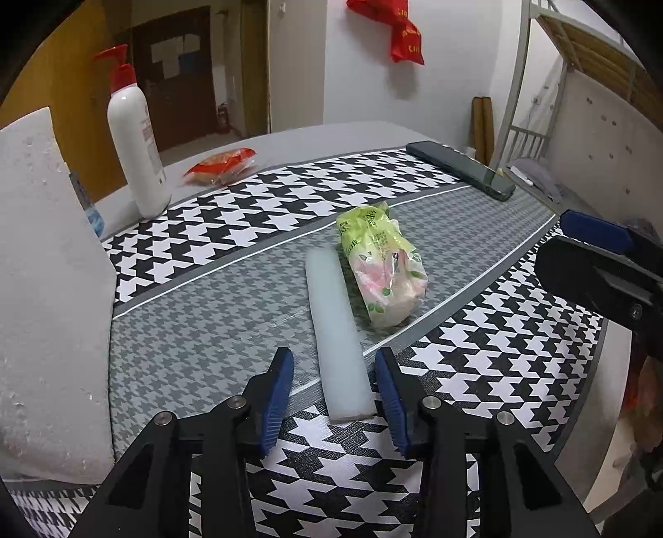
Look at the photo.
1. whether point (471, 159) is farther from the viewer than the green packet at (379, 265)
yes
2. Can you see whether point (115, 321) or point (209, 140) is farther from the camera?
point (209, 140)
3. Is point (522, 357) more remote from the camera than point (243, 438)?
yes
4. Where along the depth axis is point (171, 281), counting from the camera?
about 0.160 m
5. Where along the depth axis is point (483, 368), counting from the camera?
about 0.125 m
